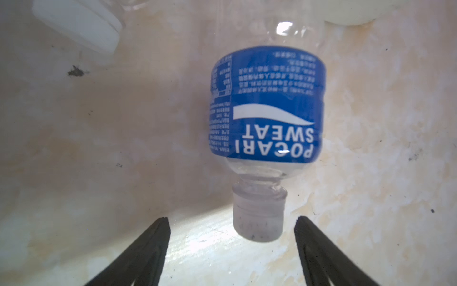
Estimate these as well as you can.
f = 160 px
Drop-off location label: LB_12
Question: depth from camera for the blue label seen at (x=266, y=109)
Answer: 6.7 cm

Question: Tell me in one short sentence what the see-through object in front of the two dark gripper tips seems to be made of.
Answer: It seems to be made of clear plastic.

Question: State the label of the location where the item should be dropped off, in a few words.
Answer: LB_12

Question: Sideways and up-down adjustment to point the claw at the blue label seen at (x=266, y=109)?
Answer: 1.5 cm to the right, 6.8 cm up

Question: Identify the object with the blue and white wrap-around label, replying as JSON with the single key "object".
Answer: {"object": "bottle"}

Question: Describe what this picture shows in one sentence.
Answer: A clear Pocari Sweat bottle with a blue label lies on a pale beige surface, with two dark gripper tips near its narrow end and other pale objects partly visible at the top.

